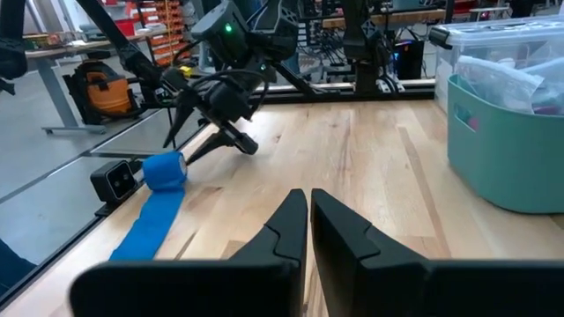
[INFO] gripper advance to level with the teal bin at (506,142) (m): 0.17
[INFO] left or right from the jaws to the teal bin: right
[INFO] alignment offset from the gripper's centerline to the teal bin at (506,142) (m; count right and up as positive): [0.21, -0.03]
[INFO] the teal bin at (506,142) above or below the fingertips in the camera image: above
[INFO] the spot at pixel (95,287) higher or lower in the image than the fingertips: lower
